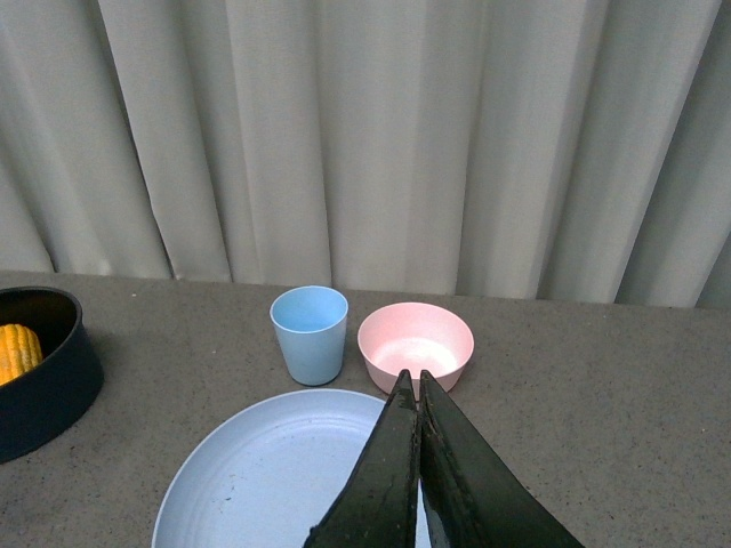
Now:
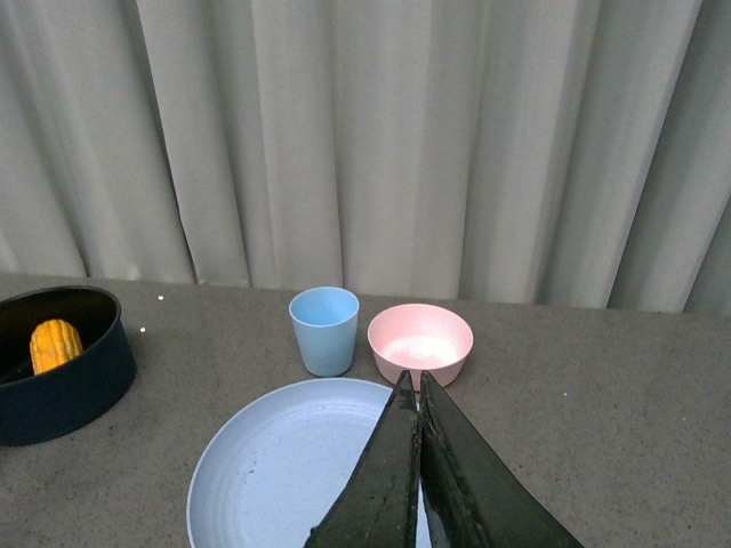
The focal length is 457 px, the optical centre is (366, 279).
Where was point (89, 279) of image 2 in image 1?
[56, 274]
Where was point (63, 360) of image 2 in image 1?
[17, 372]
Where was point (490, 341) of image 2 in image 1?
[491, 342]
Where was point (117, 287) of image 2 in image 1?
[86, 283]
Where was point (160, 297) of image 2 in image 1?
[133, 294]
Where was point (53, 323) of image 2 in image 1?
[8, 329]
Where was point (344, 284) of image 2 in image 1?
[332, 280]
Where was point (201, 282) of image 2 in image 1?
[178, 277]
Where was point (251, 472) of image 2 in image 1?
[228, 499]
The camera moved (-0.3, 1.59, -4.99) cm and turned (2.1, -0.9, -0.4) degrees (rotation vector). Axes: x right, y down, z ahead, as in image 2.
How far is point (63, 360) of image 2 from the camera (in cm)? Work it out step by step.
Same point in image 1: (17, 372)
Lens distortion: small
Without the rotation = (17, 372) rotated by (-2.1, 0.9, 0.4) degrees = (25, 386)
Shift in x = 25 - 63 = -38 px
Pixels from centre = 25 - 366 = -341 px
Depth = (focal length * move right - pixels from centre * move ahead) / shift = (457 * (-0.3) - (-341) * (-4.99)) / (-38) = (-137.1 - 1701.59) / (-38) = -1838.69 / (-38) = 48.4 cm
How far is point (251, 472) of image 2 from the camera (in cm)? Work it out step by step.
Same point in image 1: (228, 499)
Lens distortion: small
Without the rotation = (228, 499) rotated by (-2.1, 0.9, 0.4) degrees = (232, 518)
Shift in y = 518 - 472 = 46 px
Pixels from centre = 518 - 279 = 239 px
Depth = (focal length * move down - pixels from centre * move ahead) / shift = (457 * 1.59 - 239 * (-4.99)) / 46 = (726.63 - (-1192.61)) / 46 = 1919.24 / 46 = 41.7 cm
